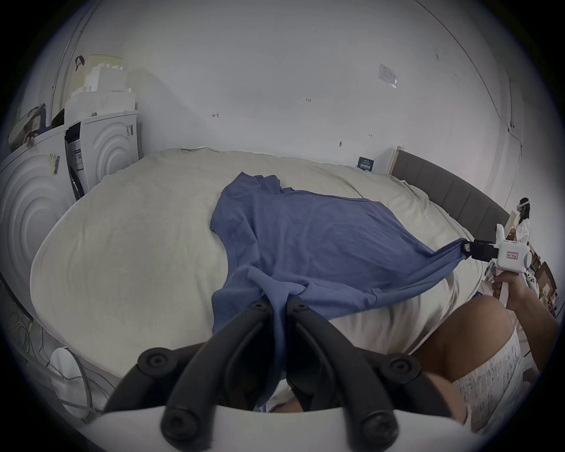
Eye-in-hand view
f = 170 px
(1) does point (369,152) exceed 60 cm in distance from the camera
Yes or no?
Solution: Yes.
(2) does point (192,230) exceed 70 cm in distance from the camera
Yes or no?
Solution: No.
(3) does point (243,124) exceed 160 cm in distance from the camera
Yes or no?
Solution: No.
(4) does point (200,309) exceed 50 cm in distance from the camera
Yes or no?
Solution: No.
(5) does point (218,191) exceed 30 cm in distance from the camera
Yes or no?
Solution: Yes.
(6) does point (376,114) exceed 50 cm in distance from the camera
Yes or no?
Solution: Yes.
